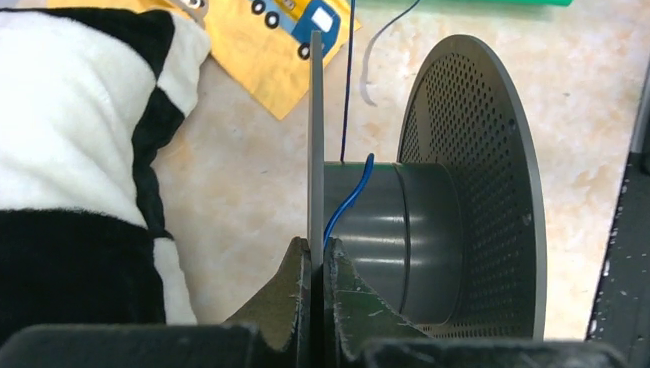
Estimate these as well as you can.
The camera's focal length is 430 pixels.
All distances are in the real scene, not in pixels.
how far the point at x=350, y=61 from the point at x=255, y=243
Answer: Approximately 0.233 metres.
Camera distance of the point at x=572, y=200?
Answer: Looks like 0.469 metres.
From where this photo was taken, how far away is the point at x=334, y=193?
Answer: Close to 0.172 metres.
Can you estimate how far the point at x=312, y=17 is from the point at x=132, y=154?
Answer: Just about 0.233 metres.
Depth estimate for the point at x=350, y=61, please.
Answer: It's about 0.498 metres away.
Range to the point at x=132, y=154?
Answer: 0.347 metres.
Determine whether the point at x=255, y=243 is positioned farther from the camera than the point at x=117, y=135.
Answer: yes
